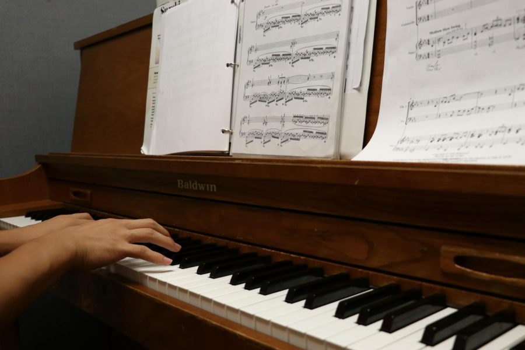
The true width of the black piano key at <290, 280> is 0.013 m.
